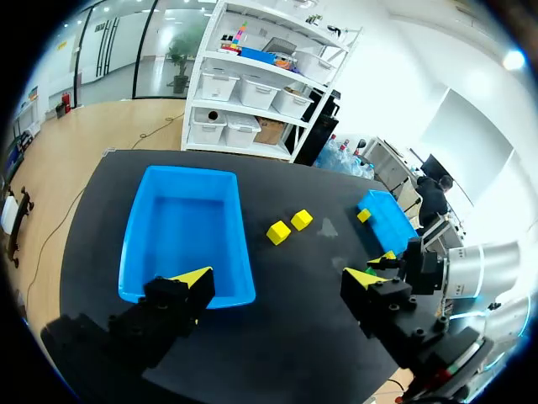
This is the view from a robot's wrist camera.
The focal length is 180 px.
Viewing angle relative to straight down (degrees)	48
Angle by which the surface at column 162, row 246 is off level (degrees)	1
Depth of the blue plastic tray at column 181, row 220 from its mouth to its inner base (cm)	6.9
